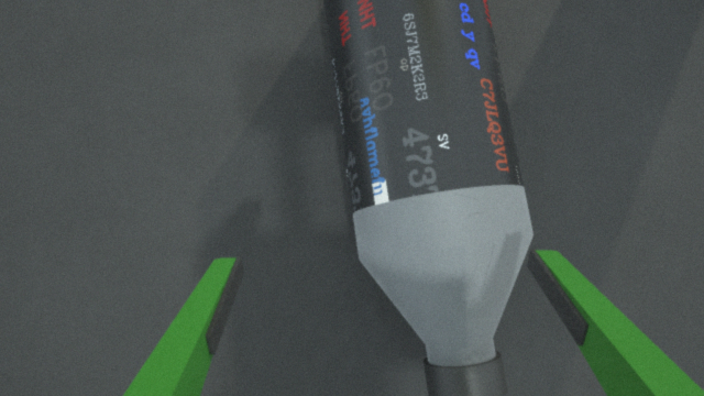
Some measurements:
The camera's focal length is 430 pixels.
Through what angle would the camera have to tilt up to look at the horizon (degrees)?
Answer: Around 82 deg.
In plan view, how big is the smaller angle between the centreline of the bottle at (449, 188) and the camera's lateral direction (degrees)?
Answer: Around 82 deg.
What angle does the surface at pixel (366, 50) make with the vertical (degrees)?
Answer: Around 53 deg.
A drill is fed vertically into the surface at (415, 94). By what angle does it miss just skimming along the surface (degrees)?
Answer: Around 77 deg.
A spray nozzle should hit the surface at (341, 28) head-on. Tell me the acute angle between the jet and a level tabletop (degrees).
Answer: Around 33 deg.
